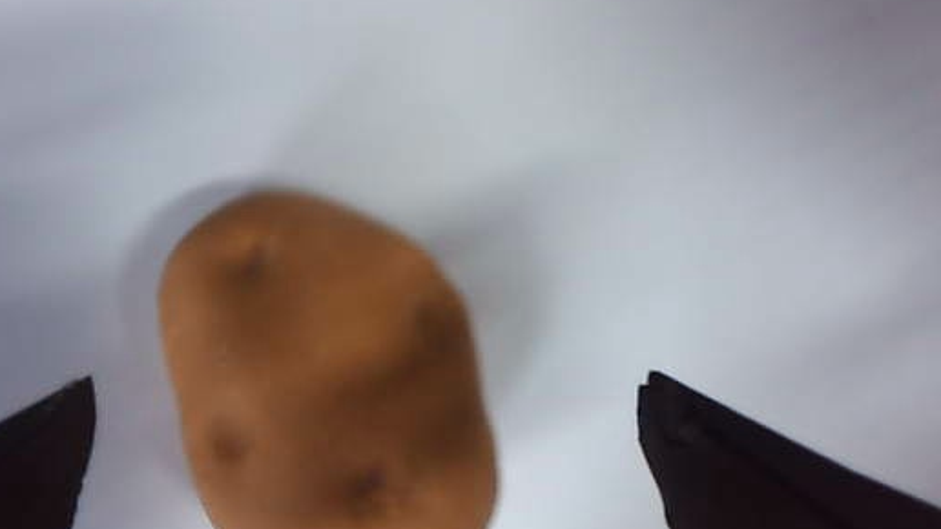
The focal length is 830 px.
I'm teleoperating. How do I nudge the gripper in its own frame to get to the smooth tan potato, in cm? Count right and down and forward as positive.
-0.9, 1.5, 2.2
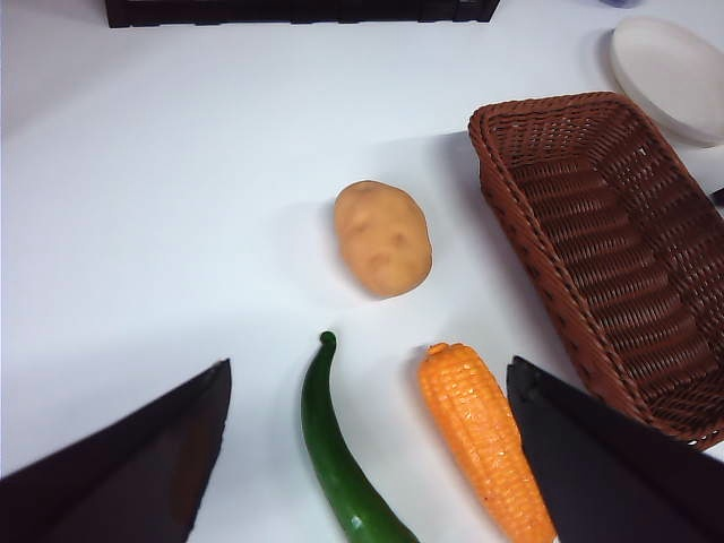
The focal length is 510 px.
I'm teleoperating. How do I nudge the gripper in its own frame to get to the corn, in cm? Use signs: + is right and down and forward.
6.8, 12.4, 13.5
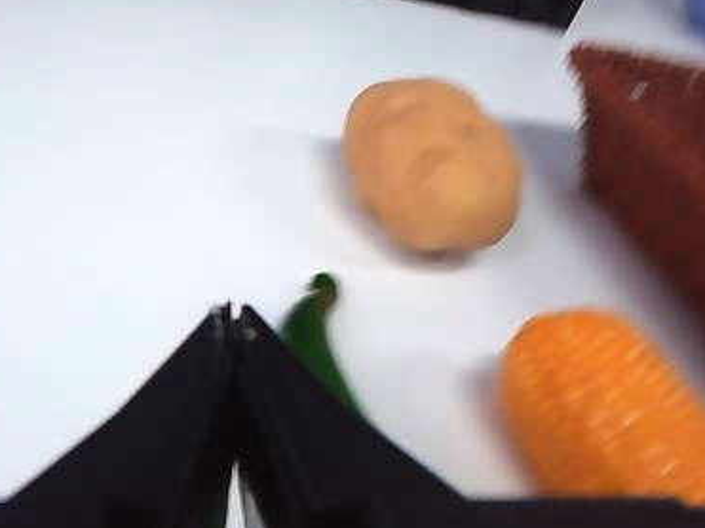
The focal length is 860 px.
I'm teleoperating. How do I nudge the gripper in its own frame to get to the cucumber located at (x=318, y=340), in cm? Positive means right and down and forward.
2.8, 8.2, 12.8
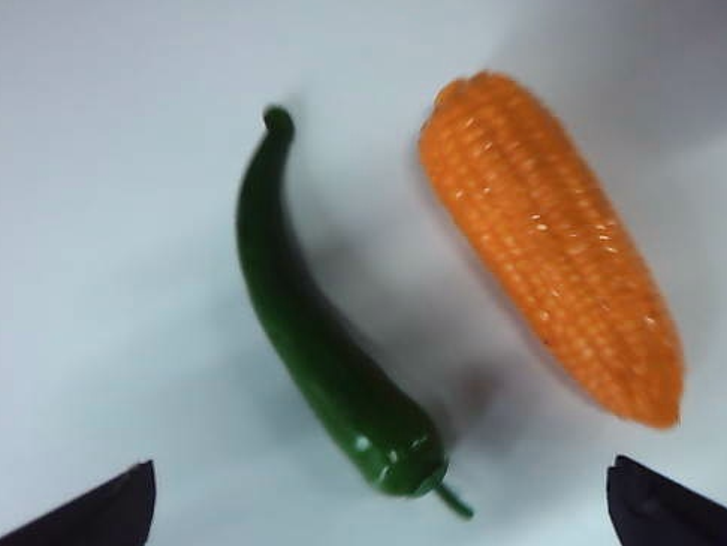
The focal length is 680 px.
I'm teleoperating. How do I nudge the gripper in its own frame to get to the corn, in cm? Positive means right and down and forward.
5.4, -2.3, 9.8
